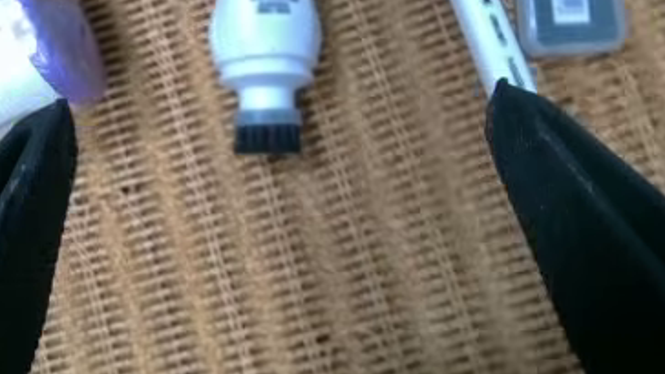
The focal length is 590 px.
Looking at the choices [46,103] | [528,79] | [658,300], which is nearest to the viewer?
[658,300]

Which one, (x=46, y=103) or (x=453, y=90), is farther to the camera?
(x=453, y=90)

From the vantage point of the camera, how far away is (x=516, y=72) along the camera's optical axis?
0.750ft

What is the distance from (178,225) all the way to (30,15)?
0.334ft

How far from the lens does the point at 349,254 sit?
0.795ft

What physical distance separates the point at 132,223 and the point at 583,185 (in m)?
0.190

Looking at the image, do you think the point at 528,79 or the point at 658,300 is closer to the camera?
the point at 658,300

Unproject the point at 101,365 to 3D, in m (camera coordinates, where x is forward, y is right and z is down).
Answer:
(0.241, -0.097, 0.075)

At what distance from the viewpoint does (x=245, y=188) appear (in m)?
0.242

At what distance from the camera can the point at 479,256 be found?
0.796 ft

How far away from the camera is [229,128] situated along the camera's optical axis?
0.797 feet

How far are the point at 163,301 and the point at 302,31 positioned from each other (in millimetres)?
123

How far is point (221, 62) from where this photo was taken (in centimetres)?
21.7

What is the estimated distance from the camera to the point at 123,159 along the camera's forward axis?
0.243 meters

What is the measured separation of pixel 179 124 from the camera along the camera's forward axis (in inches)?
9.56

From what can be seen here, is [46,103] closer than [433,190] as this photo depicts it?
Yes

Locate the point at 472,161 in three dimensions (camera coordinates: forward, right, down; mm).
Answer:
(243, 53, -11)

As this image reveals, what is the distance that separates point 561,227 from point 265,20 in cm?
13.9

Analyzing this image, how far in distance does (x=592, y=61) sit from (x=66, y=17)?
0.205m

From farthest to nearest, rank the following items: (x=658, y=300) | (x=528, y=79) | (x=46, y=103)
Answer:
(x=528, y=79)
(x=46, y=103)
(x=658, y=300)

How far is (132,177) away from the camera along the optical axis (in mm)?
243

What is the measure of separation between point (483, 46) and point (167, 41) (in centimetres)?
12.8

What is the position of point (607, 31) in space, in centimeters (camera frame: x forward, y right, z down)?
(23.1, 10.0, -5.8)
